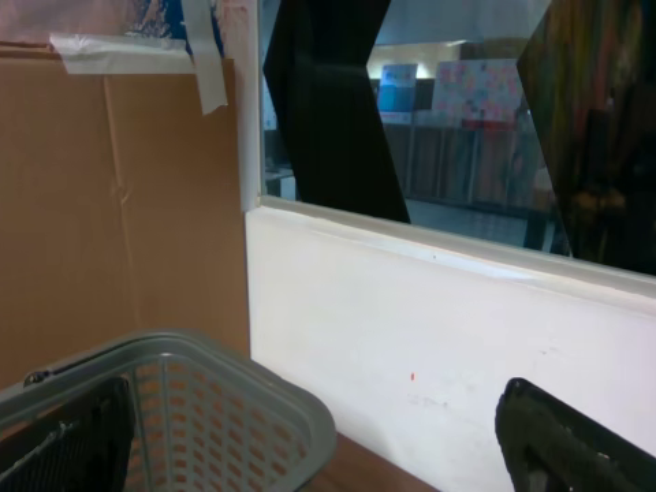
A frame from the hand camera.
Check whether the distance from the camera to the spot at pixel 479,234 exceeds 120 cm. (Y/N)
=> N
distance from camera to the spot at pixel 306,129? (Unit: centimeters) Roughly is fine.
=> That's 72 cm.
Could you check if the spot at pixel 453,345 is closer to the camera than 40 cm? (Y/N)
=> N
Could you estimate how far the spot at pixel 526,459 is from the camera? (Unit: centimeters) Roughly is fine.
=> It's 8 cm away.
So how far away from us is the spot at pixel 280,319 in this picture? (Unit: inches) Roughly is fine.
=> Around 32 in.
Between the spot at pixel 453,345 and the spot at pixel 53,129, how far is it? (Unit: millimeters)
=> Best guess: 572 mm.
